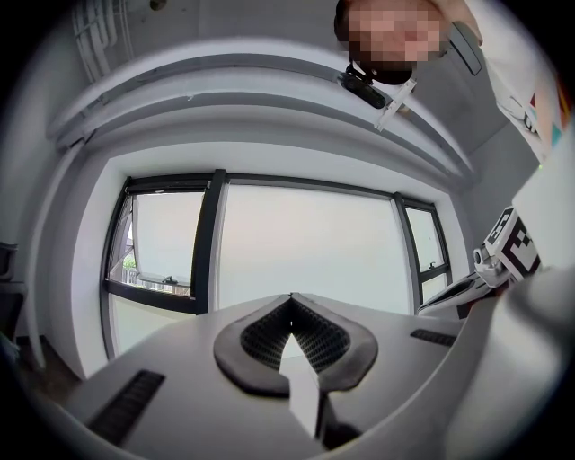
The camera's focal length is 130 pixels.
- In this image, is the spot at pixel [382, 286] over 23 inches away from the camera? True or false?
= true
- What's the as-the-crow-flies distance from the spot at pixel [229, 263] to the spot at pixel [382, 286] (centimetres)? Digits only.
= 114.1
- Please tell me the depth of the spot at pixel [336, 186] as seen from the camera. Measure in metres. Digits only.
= 1.062
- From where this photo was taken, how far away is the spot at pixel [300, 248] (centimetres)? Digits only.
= 89.1
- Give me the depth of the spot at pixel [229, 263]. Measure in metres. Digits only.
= 0.776
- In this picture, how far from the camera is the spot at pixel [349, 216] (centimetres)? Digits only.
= 105.2
